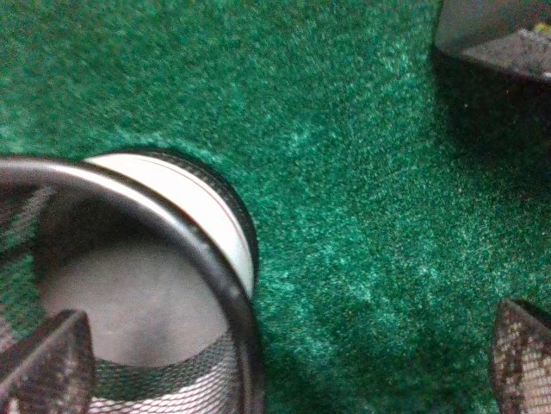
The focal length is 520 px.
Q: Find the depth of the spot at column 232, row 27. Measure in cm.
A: It's about 18.6 centimetres away.
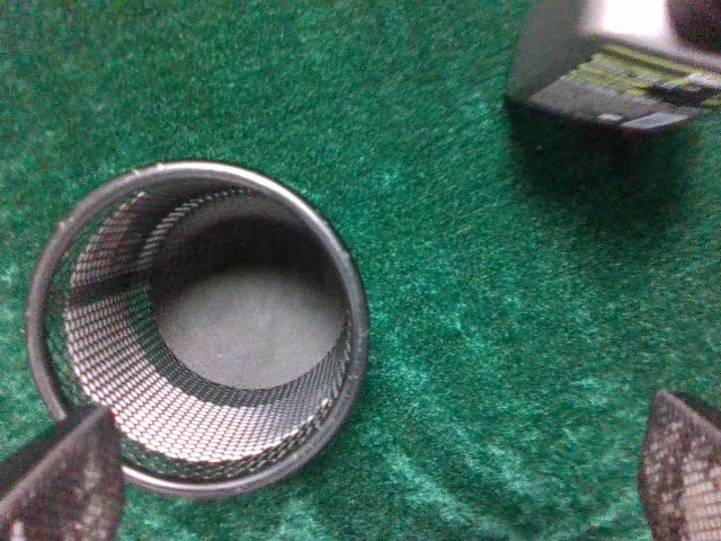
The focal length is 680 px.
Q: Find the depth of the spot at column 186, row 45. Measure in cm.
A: It's about 27.2 centimetres away.
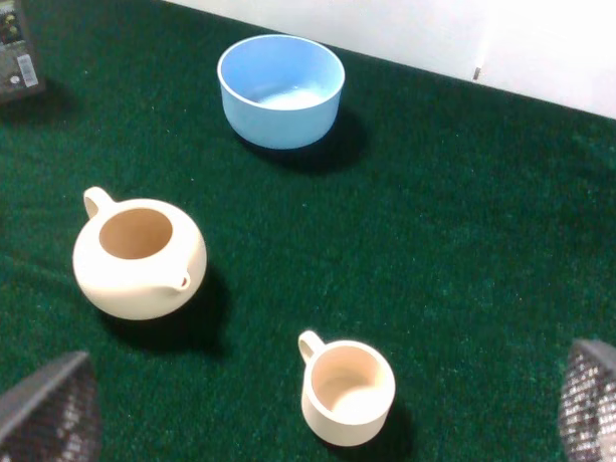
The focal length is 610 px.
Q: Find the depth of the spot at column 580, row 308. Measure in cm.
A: It's about 47.1 centimetres away.
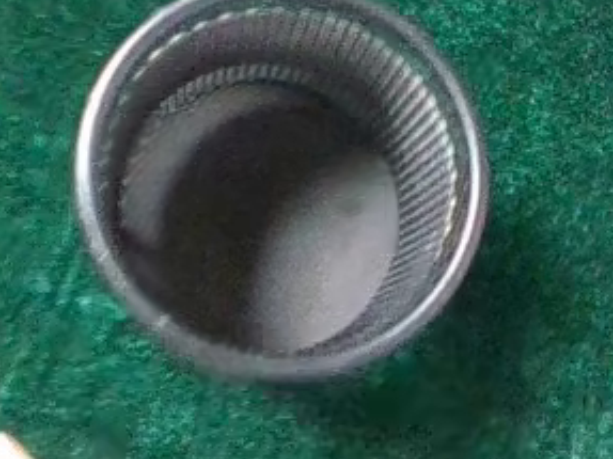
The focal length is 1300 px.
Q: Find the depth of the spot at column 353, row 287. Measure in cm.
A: It's about 37.9 centimetres away.
